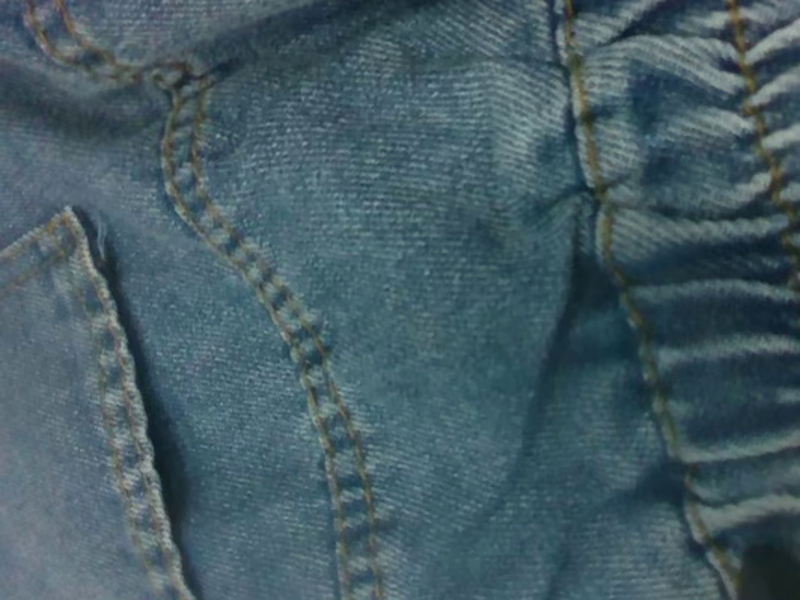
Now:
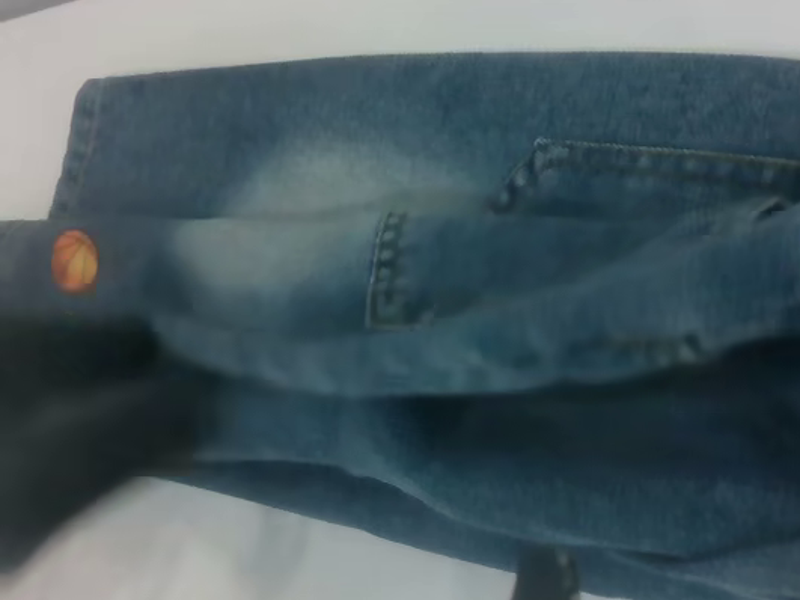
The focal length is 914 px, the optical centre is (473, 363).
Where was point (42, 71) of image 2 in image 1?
out of view
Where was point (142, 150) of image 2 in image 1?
out of view
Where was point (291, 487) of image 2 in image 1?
out of view
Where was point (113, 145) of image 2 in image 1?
out of view
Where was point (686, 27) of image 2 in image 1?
out of view
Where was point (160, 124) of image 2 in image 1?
out of view
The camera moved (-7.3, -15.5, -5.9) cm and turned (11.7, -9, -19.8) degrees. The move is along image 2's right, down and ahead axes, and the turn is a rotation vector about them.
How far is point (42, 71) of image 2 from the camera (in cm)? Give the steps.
Same point in image 1: out of view, so can't triangulate
Estimated depth ~ 46.7 cm
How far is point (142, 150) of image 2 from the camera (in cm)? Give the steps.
Same point in image 1: out of view, so can't triangulate
Estimated depth ~ 38.8 cm
